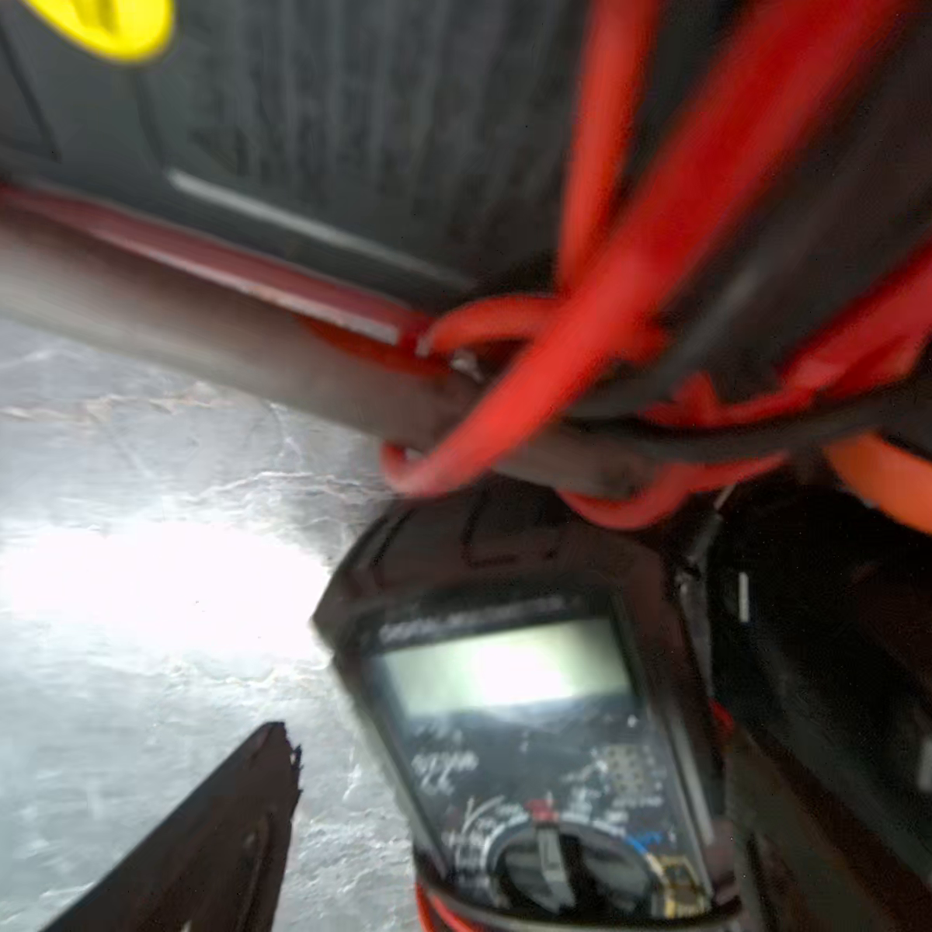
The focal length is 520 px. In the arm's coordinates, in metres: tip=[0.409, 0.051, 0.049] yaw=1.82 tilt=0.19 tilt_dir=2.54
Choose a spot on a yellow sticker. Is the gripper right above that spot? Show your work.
Yellow sticker: at (123, 30)
Where the gripper would land: (504, 754)
Gap right in the image ≈ -0.033 m
Gap up in the image ≈ 0.094 m
Image right, in the arm's axes = (cos(yaw), sin(yaw)) = (cos(1.82), sin(1.82)) = (-0.247, 0.969)
Image up, in the arm's axes = (-sin(yaw), cos(yaw)) = (-0.969, -0.247)
Move = gap right × image right + gap up × image up = -0.033 × (-0.247, 0.969) + 0.094 × (-0.969, -0.247) = (-0.083, -0.055) m
Target = tip + move = (0.409, 0.051) + (-0.083, -0.055) = (0.326, -0.004) m
Distance to move = √((-0.083)² + (-0.055)²) = 0.100 m
Lined up (within 0.02 m)? 0.100 ≥ 0.02, so no
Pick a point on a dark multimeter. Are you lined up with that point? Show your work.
Dark multimeter: at (502, 629)
Where the gripper would land: (504, 754)
Gap right in the image ≈ -0.001 m
Gap up in the image ≈ 0.025 m
Image right, in the arm's axes = (cos(yaw), sin(yaw)) = (cos(1.82), sin(1.82)) = (-0.247, 0.969)
Image up, in the arm's axes = (-sin(yaw), cos(yaw)) = (-0.969, -0.247)
Move = gap right × image right + gap up × image up = -0.001 × (-0.247, 0.969) + 0.025 × (-0.969, -0.247) = (-0.024, -0.007) m
Target = tip + move = (0.409, 0.051) + (-0.024, -0.007) = (0.385, 0.044) m
Distance to move = √((-0.024)² + (-0.007)²) = 0.025 m
Lined up (within 0.02 m)? 0.025 ≥ 0.02, so no
